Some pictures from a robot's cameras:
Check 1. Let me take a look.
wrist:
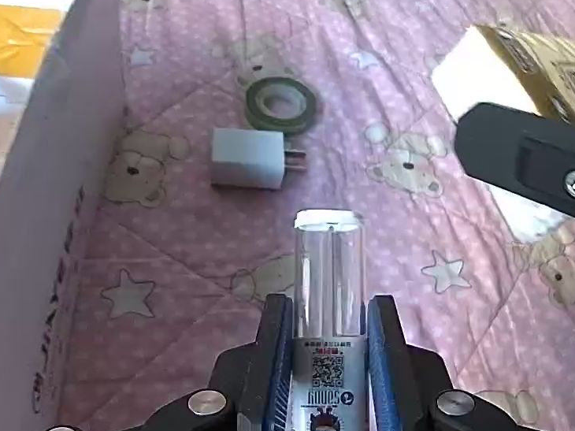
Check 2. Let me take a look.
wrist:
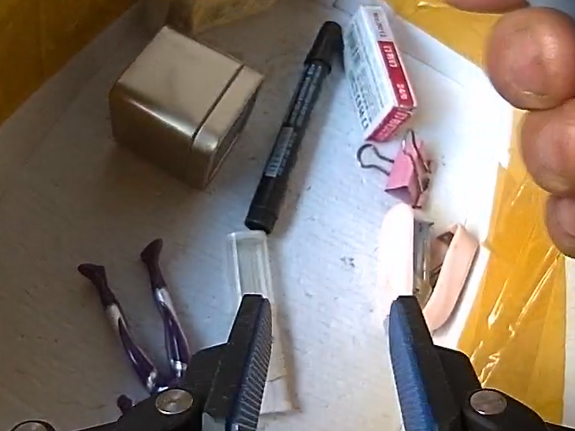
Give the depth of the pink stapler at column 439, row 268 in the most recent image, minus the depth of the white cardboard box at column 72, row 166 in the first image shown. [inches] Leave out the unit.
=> 1.5
